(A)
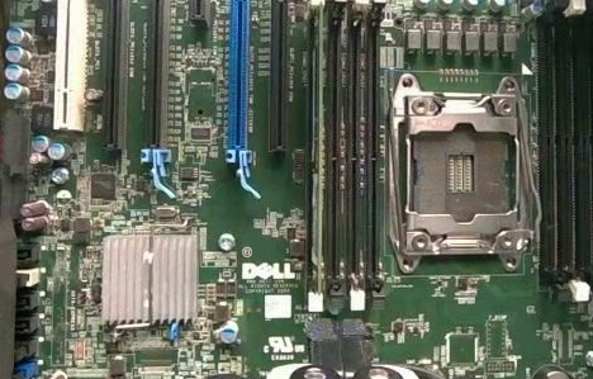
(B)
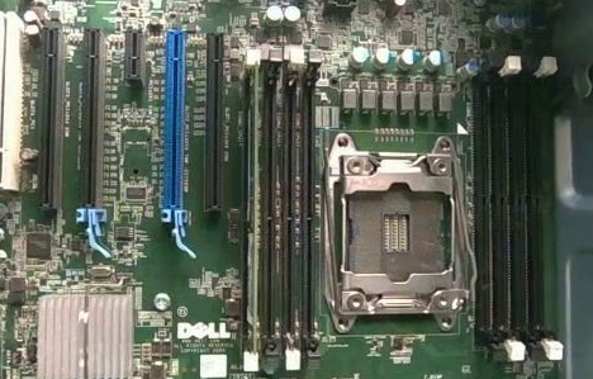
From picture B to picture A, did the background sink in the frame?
no

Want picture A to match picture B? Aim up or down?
up

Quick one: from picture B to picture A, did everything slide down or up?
up

